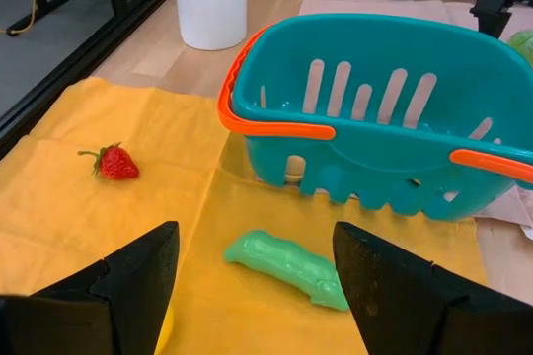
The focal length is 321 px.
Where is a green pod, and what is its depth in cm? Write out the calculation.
Location: (285, 268)
Endpoints: (285, 282), (303, 247)
Size in the image = √((303 - 285)² + (282 - 247)²) = 39 px
Real size ≈ 2.7 cm
Distance = focal length × real size / size in the image = 321 × 2.7 / 39 = 22.2 cm
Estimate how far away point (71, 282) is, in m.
0.063
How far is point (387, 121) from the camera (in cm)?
32.7
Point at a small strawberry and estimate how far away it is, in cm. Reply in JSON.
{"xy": [114, 162], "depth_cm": 28.2}
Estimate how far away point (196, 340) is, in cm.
20.3
